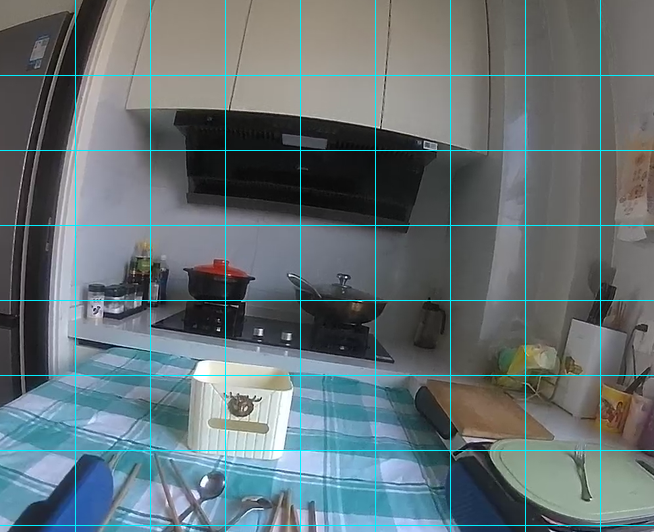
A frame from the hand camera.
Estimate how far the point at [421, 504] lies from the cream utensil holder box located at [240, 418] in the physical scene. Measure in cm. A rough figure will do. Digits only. 31
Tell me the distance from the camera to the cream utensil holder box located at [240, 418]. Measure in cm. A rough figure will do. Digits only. 58
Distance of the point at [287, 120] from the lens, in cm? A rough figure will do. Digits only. 126
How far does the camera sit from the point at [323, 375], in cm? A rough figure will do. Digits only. 107
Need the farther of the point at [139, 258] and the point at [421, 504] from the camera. point at [139, 258]
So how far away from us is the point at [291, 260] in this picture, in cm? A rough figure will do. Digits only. 164
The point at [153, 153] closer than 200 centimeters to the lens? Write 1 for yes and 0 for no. 1
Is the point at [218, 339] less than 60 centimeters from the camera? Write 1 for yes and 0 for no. 0
